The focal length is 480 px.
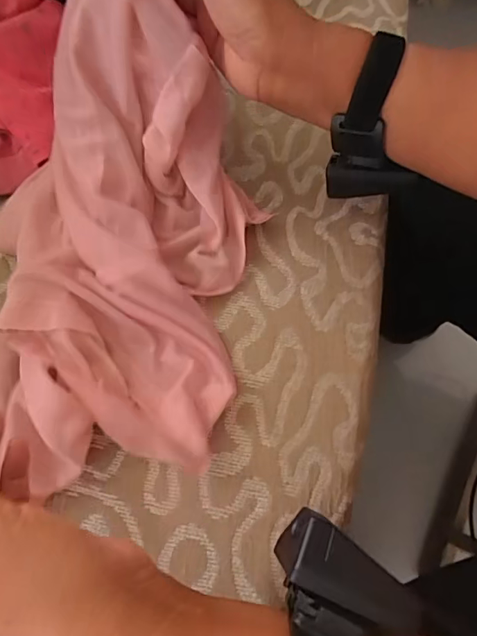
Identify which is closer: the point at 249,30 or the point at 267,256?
the point at 249,30

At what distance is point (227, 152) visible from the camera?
1.373ft

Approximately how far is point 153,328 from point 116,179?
0.11 metres

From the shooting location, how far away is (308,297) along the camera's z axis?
0.38 metres

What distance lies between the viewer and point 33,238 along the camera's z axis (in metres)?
0.35

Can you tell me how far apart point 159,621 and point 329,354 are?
21.8cm

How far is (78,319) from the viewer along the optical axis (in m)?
0.34

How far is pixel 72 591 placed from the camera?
0.20m

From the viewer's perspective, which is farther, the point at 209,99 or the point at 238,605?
the point at 209,99

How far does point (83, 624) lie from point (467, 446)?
0.70m

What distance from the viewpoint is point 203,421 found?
0.32m

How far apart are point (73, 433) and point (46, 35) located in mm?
352

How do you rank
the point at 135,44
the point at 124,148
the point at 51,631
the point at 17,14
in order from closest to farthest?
the point at 51,631 → the point at 135,44 → the point at 124,148 → the point at 17,14

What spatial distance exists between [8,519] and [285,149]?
33.8 centimetres

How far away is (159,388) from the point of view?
343mm

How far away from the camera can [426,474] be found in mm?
753

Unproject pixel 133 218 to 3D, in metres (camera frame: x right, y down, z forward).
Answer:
(-0.076, -0.073, 0.348)

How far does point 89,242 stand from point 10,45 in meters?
0.23

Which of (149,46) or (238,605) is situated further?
(149,46)

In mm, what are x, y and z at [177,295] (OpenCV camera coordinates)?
(-45, -17, 350)

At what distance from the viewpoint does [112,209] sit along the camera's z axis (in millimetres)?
343

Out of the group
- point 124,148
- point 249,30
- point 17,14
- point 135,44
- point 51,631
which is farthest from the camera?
point 17,14

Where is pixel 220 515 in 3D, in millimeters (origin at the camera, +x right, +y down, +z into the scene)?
(-12, 129, 321)
